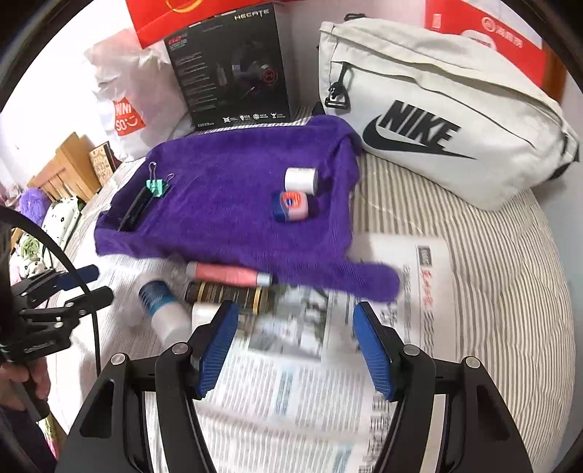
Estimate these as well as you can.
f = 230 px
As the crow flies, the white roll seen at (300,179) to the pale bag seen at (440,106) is 18 centimetres.
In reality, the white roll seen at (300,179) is 4 centimetres wide.
